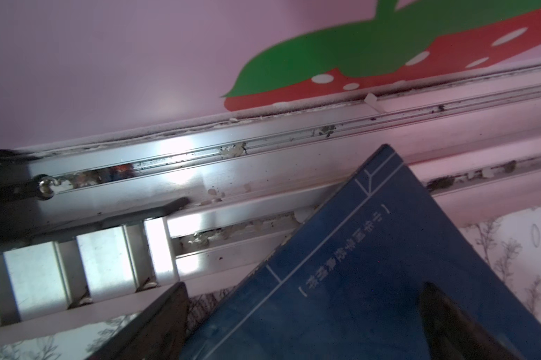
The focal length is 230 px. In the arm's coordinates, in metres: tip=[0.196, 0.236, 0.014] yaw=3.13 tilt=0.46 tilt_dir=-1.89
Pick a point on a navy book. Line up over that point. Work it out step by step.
Navy book: at (328, 299)
Going straight down, the gripper lands at: (303, 297)
Offset right in the image ≈ 0.009 m
Offset up in the image ≈ 0.000 m
Image right, in the arm's axes = (cos(yaw), sin(yaw)) = (cos(3.13), sin(3.13)) = (-1.000, 0.012)
Image up, in the arm's axes = (-sin(yaw), cos(yaw)) = (-0.012, -1.000)
Move = offset right · image right + offset up · image up = 0.009 · (-1.000, 0.012) + 0.000 · (-0.012, -1.000) = (-0.009, 0.000) m
New position = tip + move = (0.196, 0.236) + (-0.009, 0.000) = (0.187, 0.236) m
Distance to move = √((-0.009)² + 0.000²) = 0.009 m
Lined up already (within 0.02 m)? 0.009 < 0.02, so yes
